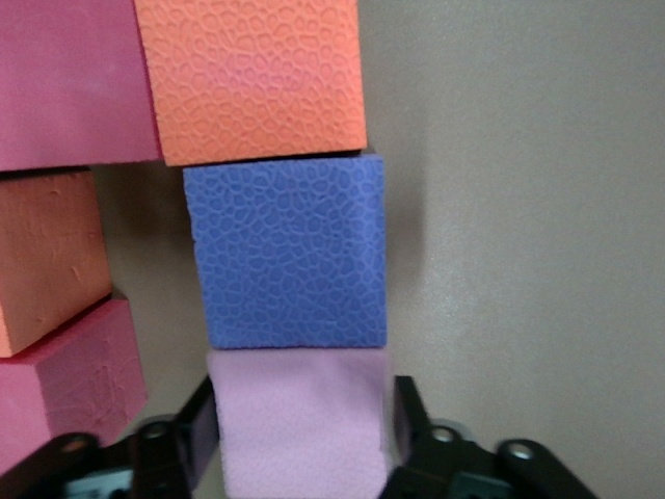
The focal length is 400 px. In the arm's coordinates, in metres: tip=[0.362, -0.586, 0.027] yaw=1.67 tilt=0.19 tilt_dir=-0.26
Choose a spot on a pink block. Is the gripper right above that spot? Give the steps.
Pink block: pixel (300, 425)
Where the gripper would land: (310, 406)
Gap right in the image ≈ 0.000 m
Gap up in the image ≈ 0.012 m (measured in the arm's xy plane; from this camera angle, the point appears below the landing spot)
Image right, in the arm's axes = (cos(yaw), sin(yaw)) = (cos(1.67), sin(1.67)) = (-0.099, 0.995)
Image up, in the arm's axes = (-sin(yaw), cos(yaw)) = (-0.995, -0.099)
Move = gap right · image right + gap up · image up = 0.000 · (-0.099, 0.995) + 0.012 · (-0.995, -0.099) = (-0.012, -0.001) m
Target = tip + move = (0.362, -0.586) + (-0.012, -0.001) = (0.350, -0.587) m
Distance to move = √((-0.012)² + (-0.001)²) = 0.012 m
Lined up (within 0.02 m)? 0.012 < 0.02, so yes
